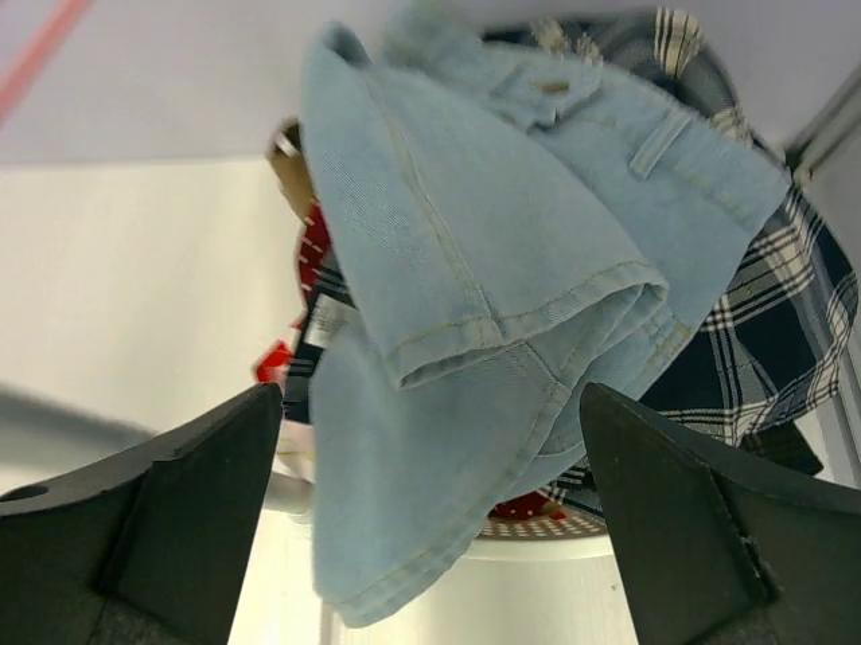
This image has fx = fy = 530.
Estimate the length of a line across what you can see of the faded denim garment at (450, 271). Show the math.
Actual size ≈ 28.6 cm
Edge pixels: (317, 480), (584, 63)
Size in pixels = √((584 − 317)² + (480 − 63)²) = 495 px
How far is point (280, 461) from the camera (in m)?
0.358
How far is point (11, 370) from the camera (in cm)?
47.8
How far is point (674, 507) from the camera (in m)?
0.094
